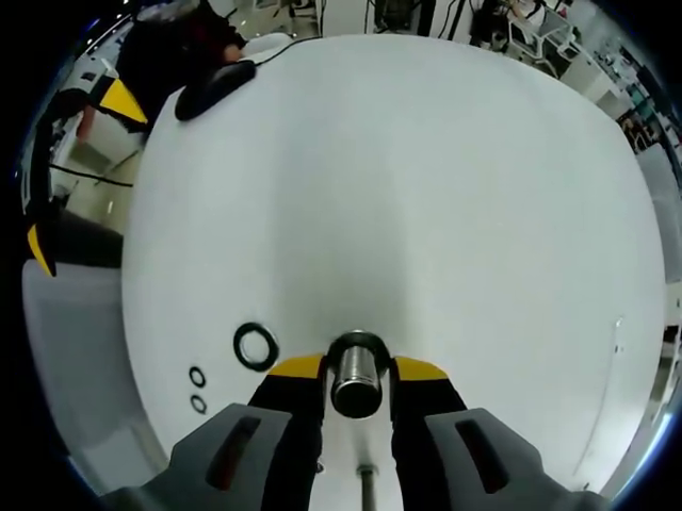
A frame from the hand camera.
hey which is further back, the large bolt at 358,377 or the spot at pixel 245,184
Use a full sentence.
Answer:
When the large bolt at 358,377 and the spot at pixel 245,184 are compared by camera distance, the farther is the spot at pixel 245,184.
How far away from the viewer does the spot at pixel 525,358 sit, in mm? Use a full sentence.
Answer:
In camera coordinates, the spot at pixel 525,358 has a depth of 127 mm.
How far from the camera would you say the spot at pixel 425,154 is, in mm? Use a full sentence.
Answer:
The distance from the camera to the spot at pixel 425,154 is 155 mm.
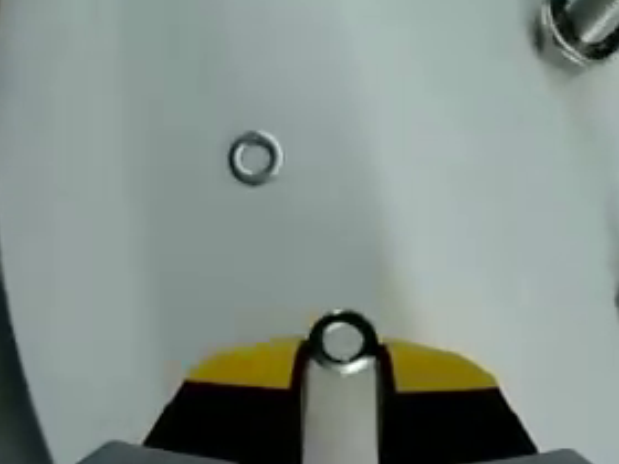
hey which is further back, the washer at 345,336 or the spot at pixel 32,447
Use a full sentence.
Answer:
When the washer at 345,336 and the spot at pixel 32,447 are compared by camera distance, the farther is the spot at pixel 32,447.
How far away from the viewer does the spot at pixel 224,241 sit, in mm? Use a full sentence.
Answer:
In camera coordinates, the spot at pixel 224,241 has a depth of 162 mm.
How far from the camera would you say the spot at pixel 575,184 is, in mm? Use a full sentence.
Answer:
The distance from the camera to the spot at pixel 575,184 is 153 mm.
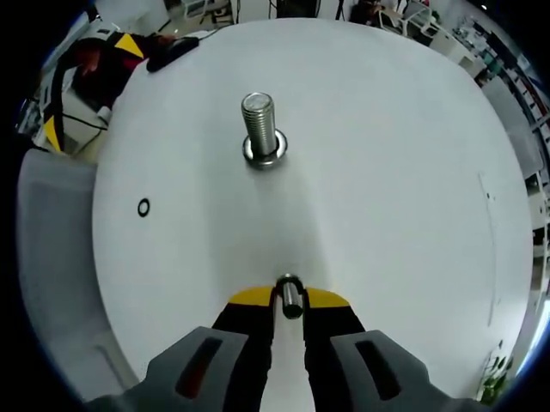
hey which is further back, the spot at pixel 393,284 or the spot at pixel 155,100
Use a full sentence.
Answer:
When the spot at pixel 393,284 and the spot at pixel 155,100 are compared by camera distance, the farther is the spot at pixel 155,100.
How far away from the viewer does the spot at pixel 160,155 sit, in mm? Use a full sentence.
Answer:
In camera coordinates, the spot at pixel 160,155 has a depth of 157 mm.
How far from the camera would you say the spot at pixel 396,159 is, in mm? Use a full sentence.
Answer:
The distance from the camera to the spot at pixel 396,159 is 156 mm.
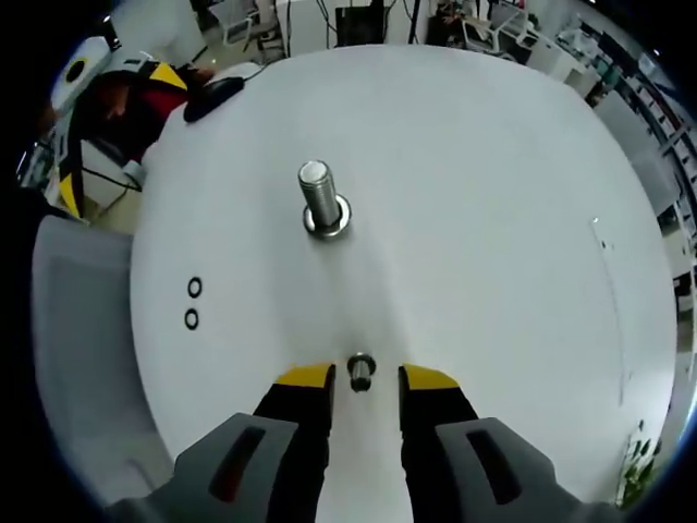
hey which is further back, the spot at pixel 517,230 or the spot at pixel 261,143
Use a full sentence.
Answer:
When the spot at pixel 517,230 and the spot at pixel 261,143 are compared by camera distance, the farther is the spot at pixel 261,143.
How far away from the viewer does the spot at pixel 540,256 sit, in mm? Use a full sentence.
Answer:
In camera coordinates, the spot at pixel 540,256 has a depth of 171 mm.
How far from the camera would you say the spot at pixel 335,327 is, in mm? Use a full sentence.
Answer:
The distance from the camera to the spot at pixel 335,327 is 160 mm.
